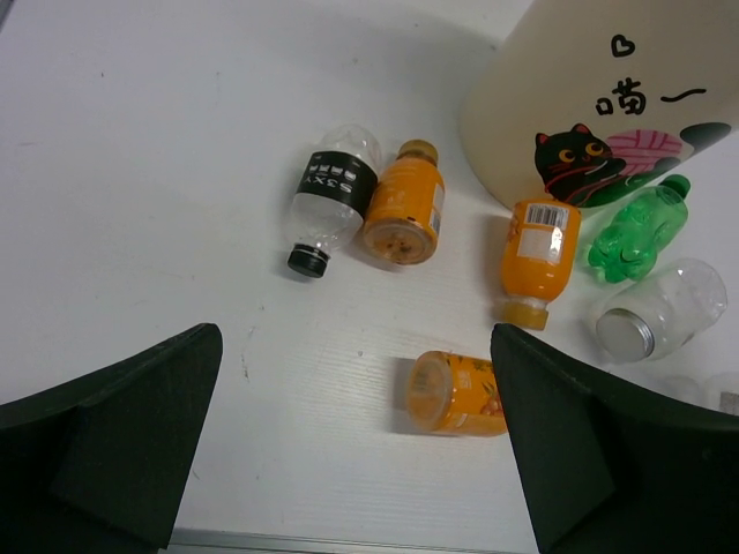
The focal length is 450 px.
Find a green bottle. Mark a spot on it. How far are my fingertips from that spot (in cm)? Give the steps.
Where the fingertips would meet: at (354, 332), depth ≈ 14.9 cm
Green bottle: at (625, 248), depth ≈ 45.0 cm
Ahead = object depth - fingertip depth = 45.0 - 14.9 = 30.1 cm
Right of the fingertips ≈ 26.0 cm
Down from the fingertips ≈ -5.1 cm
Distance = sqrt(ahead^2 + right^2 + down^2) = sqrt(30.1^2 + 26.0^2 + (-5.1)^2) = 40.1 cm
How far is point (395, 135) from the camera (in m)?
0.464
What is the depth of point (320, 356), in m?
0.386
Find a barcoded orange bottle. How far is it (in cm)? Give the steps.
Position in the image: (404, 214)
Opposite edges: (373, 196), (441, 206)
Span in the image = sqrt((441 - 373)^2 + (206 - 196)^2) = 69 px
Actual span ≈ 5.8 cm
Depth = focal length * actual span / span in the image = 450 * 5.8 / 69 = 37.8 cm
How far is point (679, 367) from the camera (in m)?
0.480
